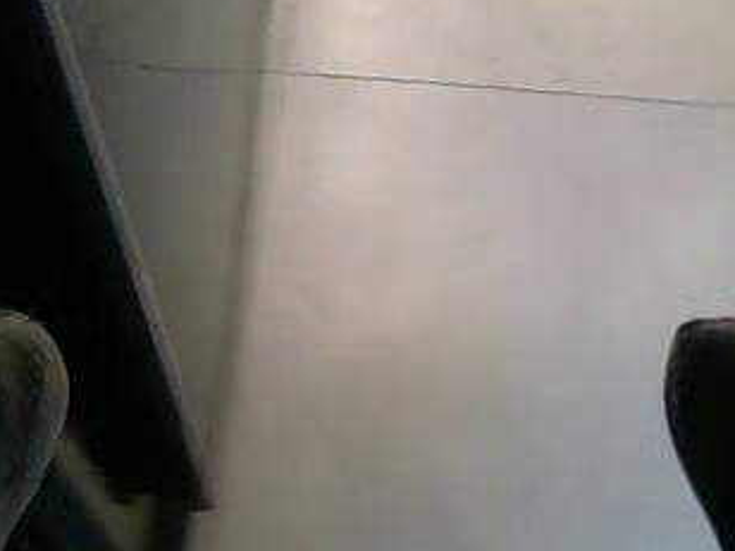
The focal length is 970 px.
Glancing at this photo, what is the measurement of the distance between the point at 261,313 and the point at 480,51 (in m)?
0.377

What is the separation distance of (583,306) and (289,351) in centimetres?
26.2

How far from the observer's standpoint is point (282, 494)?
31.07 inches

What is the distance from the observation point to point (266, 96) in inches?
38.41

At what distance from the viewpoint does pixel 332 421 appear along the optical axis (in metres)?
0.817

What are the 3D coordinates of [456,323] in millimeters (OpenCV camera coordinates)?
(78, 42, 858)

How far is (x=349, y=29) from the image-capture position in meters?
1.029

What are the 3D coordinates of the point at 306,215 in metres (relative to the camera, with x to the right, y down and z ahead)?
(-0.058, -0.056, 0.910)

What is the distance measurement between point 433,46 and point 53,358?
3.133 ft

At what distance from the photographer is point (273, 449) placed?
0.805m

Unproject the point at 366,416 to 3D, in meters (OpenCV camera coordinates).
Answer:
(-0.002, 0.119, 0.820)

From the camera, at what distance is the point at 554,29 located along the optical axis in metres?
1.033

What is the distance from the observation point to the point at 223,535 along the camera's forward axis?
0.772 m

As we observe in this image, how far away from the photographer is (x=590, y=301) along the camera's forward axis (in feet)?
2.835

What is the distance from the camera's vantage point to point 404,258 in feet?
2.927
